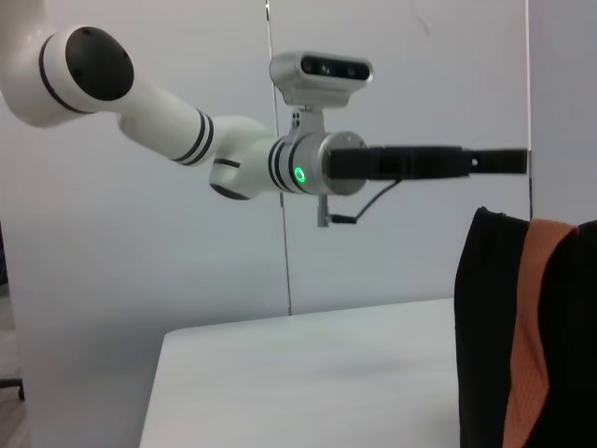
Input: If I'm looking through this camera, how far away is the spot at (x=517, y=195), in cm? Just the number.
Output: 93.9
Input: If I'm looking through this camera, how far away is the spot at (x=311, y=97), in cm? Just the number.
Output: 50.8
Input: If I'm looking through this camera, how far away is the spot at (x=119, y=346), in cm? Just the number.
Output: 84.7
Input: If I'm looking through this camera, how far away is the spot at (x=183, y=125), in cm? Just the number.
Output: 54.5
Input: If I'm looking through this camera, how far away is the spot at (x=494, y=39), in cm? Just the number.
Output: 89.7
Input: If I'm looking through this camera, how far away is the spot at (x=489, y=85), in cm? Just the number.
Output: 90.5
Input: Compute the depth of the spot at (x=291, y=297) in camera coordinates. (in cm) Just the number.
Output: 89.1
